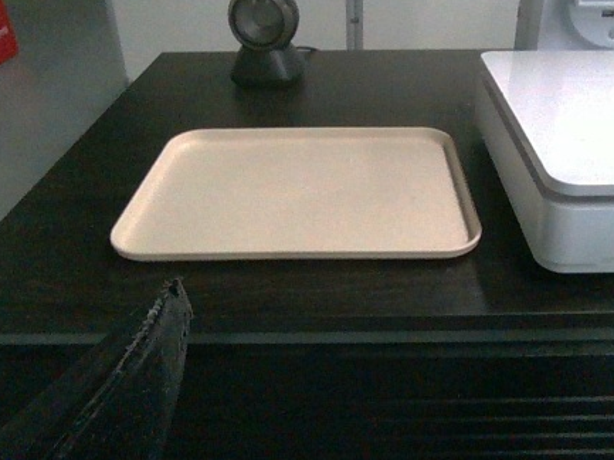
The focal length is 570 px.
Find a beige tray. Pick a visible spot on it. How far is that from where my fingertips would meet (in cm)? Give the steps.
Where the fingertips would meet: at (418, 307), depth: about 10.0 cm
Beige tray: at (250, 193), depth: about 53.0 cm
Ahead = object depth - fingertip depth = 53.0 - 10.0 = 43.0 cm
Right of the fingertips: about -11.8 cm
Down from the fingertips: about -0.8 cm
Straight-line distance = sqrt(ahead^2 + right^2 + down^2) = sqrt(43.0^2 + (-11.8)^2 + (-0.8)^2) = 44.6 cm
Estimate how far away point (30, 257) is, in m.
0.45
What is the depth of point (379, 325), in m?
0.40
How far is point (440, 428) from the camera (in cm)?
43.6
